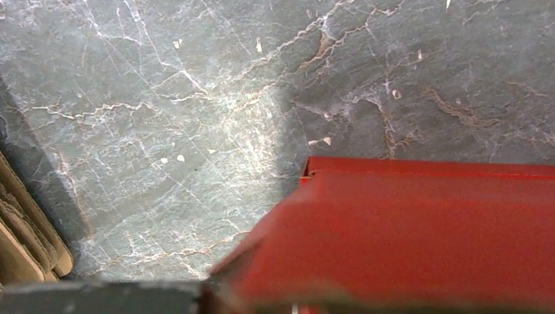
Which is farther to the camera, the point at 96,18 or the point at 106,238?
the point at 106,238

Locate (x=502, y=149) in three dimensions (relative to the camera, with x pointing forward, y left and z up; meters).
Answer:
(0.136, -0.088, 0.003)

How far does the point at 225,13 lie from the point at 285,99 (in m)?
0.037

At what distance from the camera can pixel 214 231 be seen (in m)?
0.166

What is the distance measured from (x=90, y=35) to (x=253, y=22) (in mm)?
62

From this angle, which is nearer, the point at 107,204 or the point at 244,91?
the point at 244,91

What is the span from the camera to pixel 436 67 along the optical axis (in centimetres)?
13.0

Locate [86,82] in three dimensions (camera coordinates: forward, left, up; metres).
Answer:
(0.150, 0.074, 0.029)

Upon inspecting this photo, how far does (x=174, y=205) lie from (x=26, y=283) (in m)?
0.065

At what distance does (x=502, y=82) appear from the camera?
0.128 m

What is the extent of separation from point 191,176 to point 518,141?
0.133m

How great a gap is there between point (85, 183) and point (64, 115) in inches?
1.18

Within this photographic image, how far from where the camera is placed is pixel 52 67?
0.150m

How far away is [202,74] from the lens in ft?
0.468

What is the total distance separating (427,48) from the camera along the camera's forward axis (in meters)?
0.128

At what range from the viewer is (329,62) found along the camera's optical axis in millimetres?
135

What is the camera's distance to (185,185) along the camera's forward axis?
0.524ft

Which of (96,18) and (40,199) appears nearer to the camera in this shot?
(96,18)

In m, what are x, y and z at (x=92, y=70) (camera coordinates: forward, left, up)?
(0.148, 0.071, 0.033)

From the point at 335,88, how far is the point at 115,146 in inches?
3.67

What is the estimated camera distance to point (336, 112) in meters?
0.140
